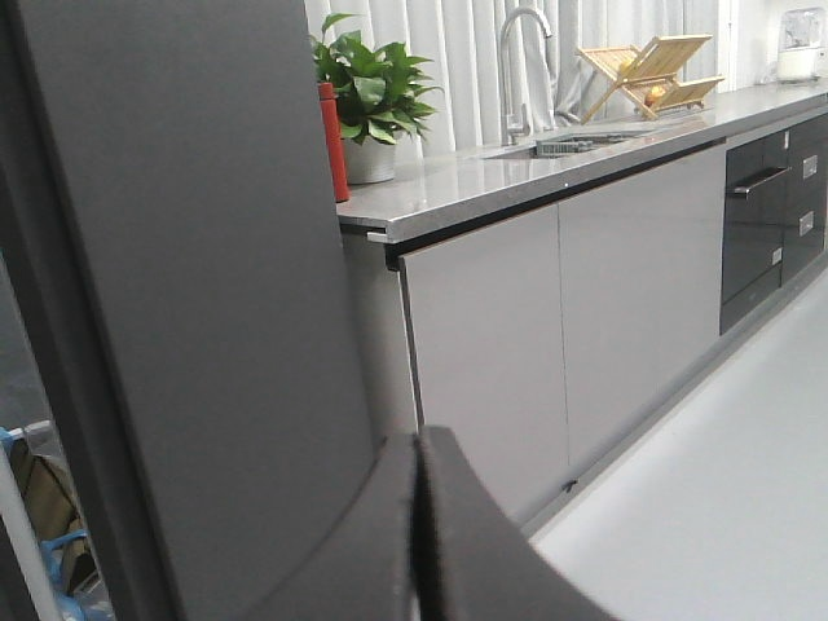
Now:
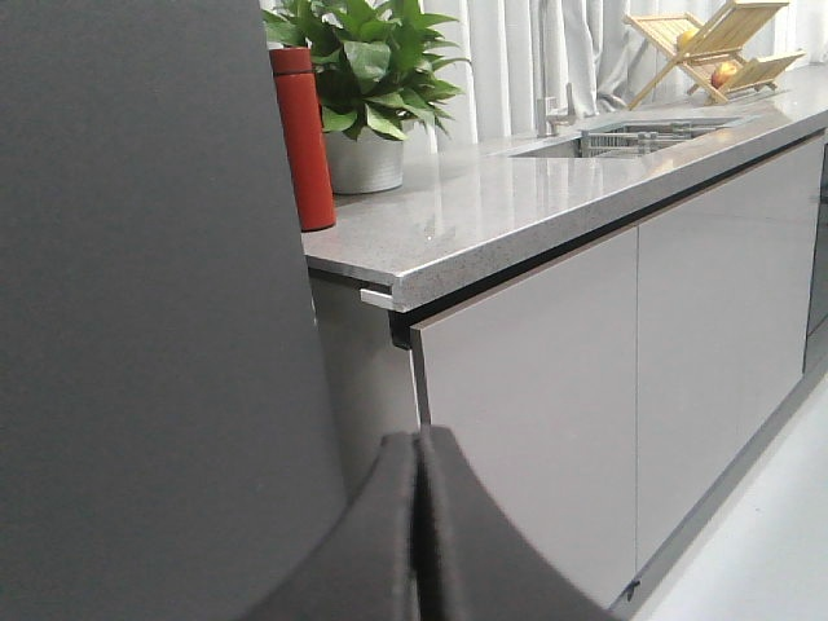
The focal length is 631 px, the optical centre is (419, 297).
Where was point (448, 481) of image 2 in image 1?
on the gripper
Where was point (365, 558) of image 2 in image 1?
on the gripper
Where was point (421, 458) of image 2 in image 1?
on the gripper
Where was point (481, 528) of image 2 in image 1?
on the gripper
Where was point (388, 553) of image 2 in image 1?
on the gripper
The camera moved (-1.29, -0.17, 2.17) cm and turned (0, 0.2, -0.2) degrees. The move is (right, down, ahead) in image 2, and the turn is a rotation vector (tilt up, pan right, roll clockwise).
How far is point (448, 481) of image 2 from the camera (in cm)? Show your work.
Match in image 1: it moves with the camera, so can't triangulate
Estimated depth ≈ 9.2 cm
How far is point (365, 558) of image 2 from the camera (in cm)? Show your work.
Match in image 1: it moves with the camera, so can't triangulate
Estimated depth ≈ 7.3 cm
